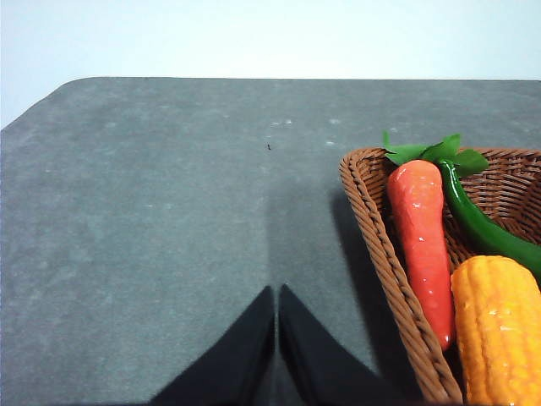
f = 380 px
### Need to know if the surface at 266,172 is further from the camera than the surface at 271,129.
No

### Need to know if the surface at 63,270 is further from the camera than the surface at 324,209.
No

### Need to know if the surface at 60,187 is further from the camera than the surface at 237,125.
No

